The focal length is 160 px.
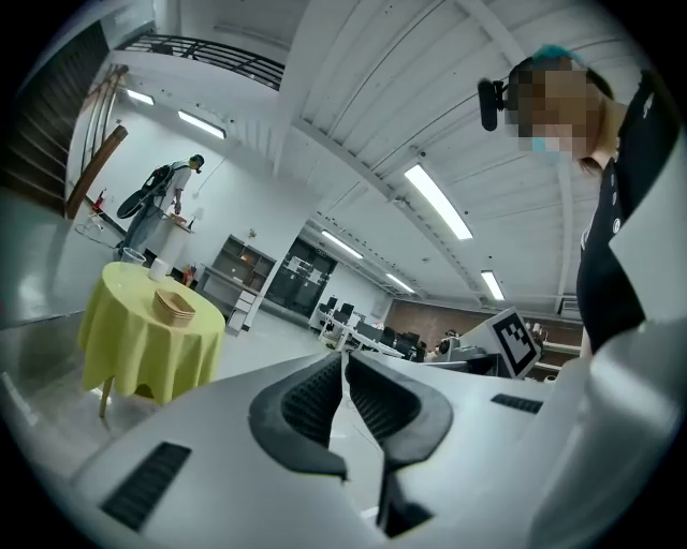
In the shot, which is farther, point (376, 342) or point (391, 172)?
point (376, 342)

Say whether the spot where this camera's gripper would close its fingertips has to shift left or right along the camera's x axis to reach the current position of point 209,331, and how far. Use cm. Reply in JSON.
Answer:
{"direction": "left", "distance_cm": 49.7}

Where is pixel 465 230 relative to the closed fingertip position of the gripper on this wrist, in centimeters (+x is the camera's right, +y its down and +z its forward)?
(142.6, -57.9, 148.1)

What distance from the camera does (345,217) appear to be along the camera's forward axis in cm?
332.9

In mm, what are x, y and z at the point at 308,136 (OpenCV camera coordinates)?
(-394, -1618, 1531)

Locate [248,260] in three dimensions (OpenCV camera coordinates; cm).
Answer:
(-146.4, -23.2, 231.6)

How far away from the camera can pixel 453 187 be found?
1.547m

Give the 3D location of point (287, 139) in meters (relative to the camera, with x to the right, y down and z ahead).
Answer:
(-0.738, -1.809, 1.730)

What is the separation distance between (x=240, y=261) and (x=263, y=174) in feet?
5.157

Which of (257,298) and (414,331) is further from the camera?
(414,331)

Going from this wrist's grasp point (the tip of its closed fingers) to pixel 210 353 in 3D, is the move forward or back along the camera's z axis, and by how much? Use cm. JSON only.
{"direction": "forward", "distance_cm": 39.3}

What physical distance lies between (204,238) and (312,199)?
1.966m

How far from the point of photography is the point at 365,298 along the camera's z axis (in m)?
4.897

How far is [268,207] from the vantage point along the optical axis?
97.45 inches

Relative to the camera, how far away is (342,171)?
7.003ft

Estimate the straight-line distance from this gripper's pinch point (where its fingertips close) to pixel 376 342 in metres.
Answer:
2.759

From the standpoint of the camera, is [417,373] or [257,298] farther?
[257,298]

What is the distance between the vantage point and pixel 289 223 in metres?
2.646

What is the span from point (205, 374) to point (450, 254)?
3.527 meters

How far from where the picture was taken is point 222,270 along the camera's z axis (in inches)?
85.10

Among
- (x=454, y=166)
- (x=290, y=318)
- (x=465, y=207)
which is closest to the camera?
(x=454, y=166)

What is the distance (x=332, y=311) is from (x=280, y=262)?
2.253 m

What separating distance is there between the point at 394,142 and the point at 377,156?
29.7 cm

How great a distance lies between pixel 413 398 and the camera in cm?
6.4

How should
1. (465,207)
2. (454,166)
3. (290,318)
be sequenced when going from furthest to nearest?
(290,318) → (465,207) → (454,166)

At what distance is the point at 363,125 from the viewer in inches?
53.52

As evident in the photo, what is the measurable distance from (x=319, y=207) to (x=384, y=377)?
11.984ft
